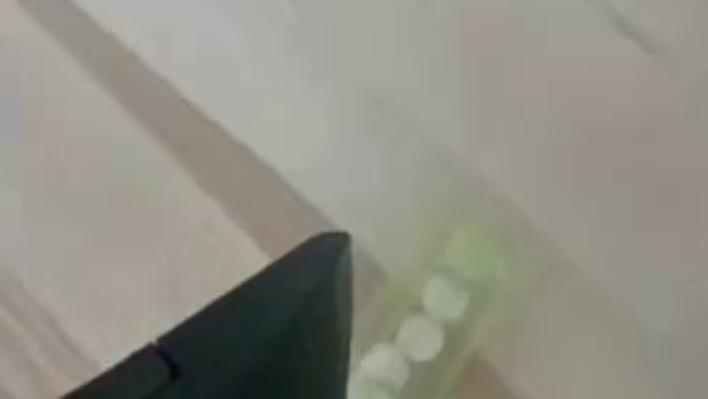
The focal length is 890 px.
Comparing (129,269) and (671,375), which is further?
(129,269)

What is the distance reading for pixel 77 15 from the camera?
22.4 cm

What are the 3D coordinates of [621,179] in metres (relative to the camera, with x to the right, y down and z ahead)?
(0.059, -0.004, 0.189)

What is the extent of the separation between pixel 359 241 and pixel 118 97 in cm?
6.9

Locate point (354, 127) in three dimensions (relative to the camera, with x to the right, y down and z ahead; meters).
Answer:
(0.000, -0.017, 0.205)

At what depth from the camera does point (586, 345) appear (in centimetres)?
18.8

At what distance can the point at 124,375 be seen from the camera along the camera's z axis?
7.3 centimetres

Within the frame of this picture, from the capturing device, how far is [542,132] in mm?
194

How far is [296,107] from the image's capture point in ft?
0.684

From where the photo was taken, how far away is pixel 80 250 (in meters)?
0.217

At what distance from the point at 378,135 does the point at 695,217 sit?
0.073 m

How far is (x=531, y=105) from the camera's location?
0.196m

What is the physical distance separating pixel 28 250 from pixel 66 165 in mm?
21

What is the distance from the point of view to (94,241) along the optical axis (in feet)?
0.709

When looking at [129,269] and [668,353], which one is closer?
[668,353]

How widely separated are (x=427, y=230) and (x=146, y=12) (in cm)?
8.8

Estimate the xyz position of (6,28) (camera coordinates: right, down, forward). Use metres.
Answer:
(-0.085, -0.043, 0.228)

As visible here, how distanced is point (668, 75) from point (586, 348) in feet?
0.206

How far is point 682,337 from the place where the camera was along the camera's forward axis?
0.601 feet

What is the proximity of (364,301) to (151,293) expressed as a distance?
0.050m
